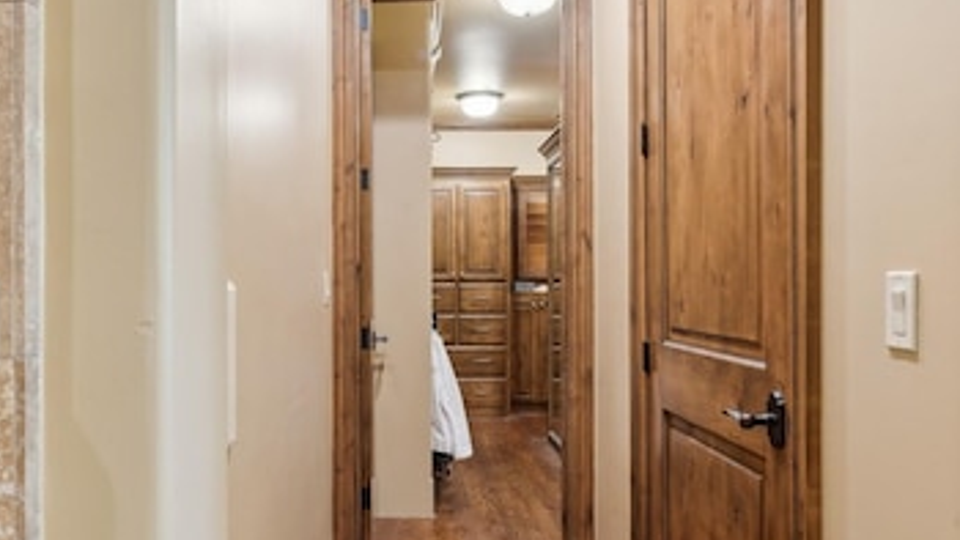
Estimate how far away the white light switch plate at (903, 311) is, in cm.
117.8
